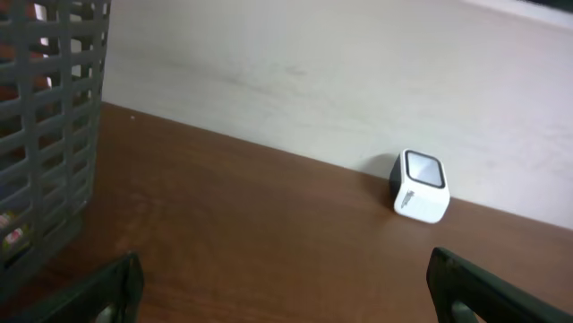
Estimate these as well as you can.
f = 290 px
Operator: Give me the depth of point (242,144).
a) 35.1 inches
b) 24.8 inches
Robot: b)
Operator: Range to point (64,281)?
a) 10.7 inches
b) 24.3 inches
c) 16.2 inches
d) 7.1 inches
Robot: a)
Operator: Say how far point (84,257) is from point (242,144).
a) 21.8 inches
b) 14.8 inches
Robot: b)
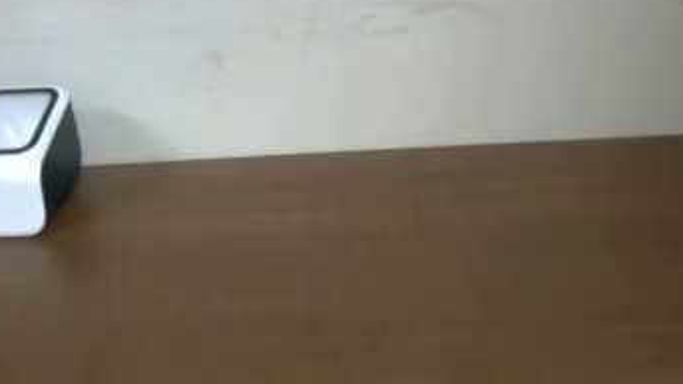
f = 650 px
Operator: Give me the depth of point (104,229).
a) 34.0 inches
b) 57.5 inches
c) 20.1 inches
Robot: c)
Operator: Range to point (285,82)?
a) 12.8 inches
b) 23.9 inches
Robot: b)
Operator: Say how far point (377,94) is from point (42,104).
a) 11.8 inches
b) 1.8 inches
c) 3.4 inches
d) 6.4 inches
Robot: a)
